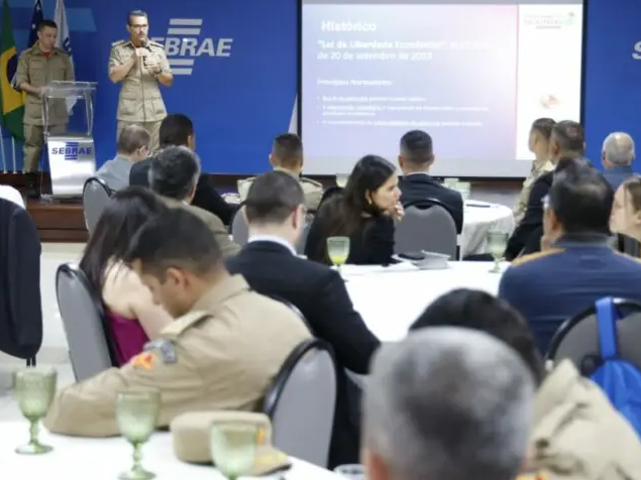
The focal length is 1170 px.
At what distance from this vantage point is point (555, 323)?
3244 mm

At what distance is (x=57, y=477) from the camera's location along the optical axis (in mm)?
2237

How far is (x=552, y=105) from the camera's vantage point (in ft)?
44.7

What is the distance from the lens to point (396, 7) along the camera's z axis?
45.0 feet

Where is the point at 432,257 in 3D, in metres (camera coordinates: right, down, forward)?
(0.47, 0.07, 4.93)

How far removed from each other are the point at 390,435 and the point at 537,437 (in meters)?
0.65

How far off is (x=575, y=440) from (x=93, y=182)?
5.69 m

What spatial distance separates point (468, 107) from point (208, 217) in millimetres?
9205

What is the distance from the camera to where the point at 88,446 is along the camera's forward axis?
2430mm

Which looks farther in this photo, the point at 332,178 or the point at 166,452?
the point at 332,178

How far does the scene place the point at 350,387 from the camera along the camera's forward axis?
11.3 feet

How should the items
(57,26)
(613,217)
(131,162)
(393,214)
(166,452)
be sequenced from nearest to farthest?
(166,452) < (613,217) < (393,214) < (131,162) < (57,26)

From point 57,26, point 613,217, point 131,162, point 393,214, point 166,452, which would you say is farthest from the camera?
point 57,26

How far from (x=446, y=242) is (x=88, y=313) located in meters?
2.64

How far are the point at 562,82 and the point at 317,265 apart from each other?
10.9m

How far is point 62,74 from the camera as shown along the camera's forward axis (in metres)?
12.9

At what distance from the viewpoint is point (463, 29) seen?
13686mm

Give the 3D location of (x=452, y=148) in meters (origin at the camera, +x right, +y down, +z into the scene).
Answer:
(1.56, -1.08, 13.82)

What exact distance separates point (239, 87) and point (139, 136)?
22.6 feet

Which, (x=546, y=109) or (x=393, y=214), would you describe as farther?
(x=546, y=109)

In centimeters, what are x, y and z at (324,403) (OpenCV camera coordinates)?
(1, 37, 262)

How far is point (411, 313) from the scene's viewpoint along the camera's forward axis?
393 centimetres
